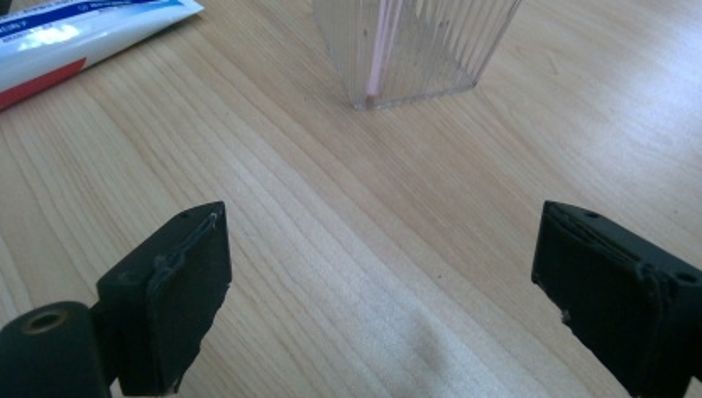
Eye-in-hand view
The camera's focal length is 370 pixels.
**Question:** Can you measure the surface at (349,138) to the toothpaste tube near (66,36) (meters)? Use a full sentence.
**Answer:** The surface at (349,138) and the toothpaste tube near (66,36) sit about 0.164 m from each other.

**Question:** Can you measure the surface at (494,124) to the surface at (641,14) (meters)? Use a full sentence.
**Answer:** The surface at (494,124) and the surface at (641,14) sit about 0.175 m from each other.

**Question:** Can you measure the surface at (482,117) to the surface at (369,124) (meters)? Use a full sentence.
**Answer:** The surface at (482,117) and the surface at (369,124) sit about 0.066 m from each other.

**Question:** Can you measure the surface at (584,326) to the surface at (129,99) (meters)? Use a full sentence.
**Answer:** The surface at (584,326) and the surface at (129,99) sit about 0.233 m from each other.

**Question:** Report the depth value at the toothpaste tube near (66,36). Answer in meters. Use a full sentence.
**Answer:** The camera is separated from the toothpaste tube near (66,36) by 0.198 m.

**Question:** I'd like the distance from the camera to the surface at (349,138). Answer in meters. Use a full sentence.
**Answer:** Looking through the camera, the surface at (349,138) is about 0.199 m away.

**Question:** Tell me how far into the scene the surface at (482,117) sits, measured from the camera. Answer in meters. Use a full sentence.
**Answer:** The surface at (482,117) lies at roughly 0.211 m from the camera.

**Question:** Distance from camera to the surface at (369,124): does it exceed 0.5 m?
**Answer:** No.

